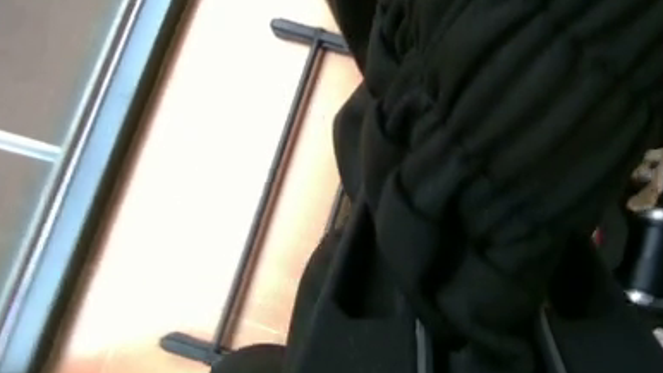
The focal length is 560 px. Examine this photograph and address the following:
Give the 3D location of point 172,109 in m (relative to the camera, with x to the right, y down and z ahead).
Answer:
(-0.387, -0.193, 1.445)

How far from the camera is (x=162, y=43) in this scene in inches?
57.01

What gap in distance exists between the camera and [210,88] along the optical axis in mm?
1434

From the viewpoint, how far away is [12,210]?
131.4cm

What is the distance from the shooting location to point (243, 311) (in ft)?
4.360

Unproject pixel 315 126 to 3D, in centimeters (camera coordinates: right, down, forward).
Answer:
(-3.5, -14.5, 136.1)

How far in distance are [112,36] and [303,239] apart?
67.3 centimetres

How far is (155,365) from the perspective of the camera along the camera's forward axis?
4.461 ft

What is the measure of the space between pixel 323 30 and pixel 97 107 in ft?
1.867

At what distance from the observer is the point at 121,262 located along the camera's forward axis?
140.9 centimetres

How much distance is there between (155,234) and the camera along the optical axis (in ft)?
4.602

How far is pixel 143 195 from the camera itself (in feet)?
4.669

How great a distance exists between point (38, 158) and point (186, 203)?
0.324 meters

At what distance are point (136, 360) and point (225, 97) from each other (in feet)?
2.145

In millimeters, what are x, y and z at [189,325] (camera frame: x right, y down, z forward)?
(-322, 322, 1354)

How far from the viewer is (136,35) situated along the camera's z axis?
1440 mm

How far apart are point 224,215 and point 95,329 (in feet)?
1.308

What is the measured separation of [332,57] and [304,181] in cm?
31.2
